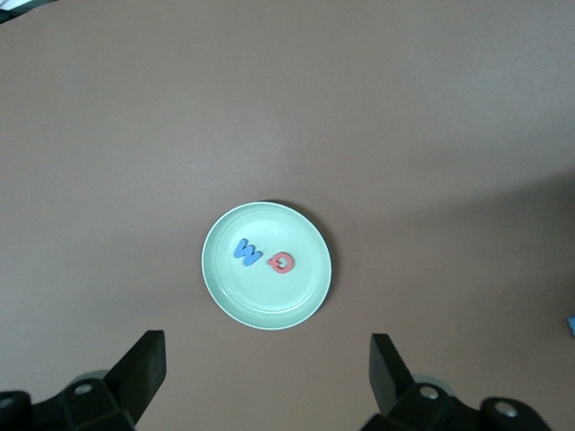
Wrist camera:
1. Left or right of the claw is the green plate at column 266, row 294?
Left.
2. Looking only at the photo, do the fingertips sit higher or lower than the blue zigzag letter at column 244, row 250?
Lower.
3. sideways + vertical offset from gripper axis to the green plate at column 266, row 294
Left by 2.8 cm, down by 8.9 cm.
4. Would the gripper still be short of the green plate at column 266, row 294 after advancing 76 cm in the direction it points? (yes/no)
No.
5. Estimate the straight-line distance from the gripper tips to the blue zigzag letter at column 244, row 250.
38.2 cm.
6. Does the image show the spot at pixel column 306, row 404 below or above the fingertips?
Below.
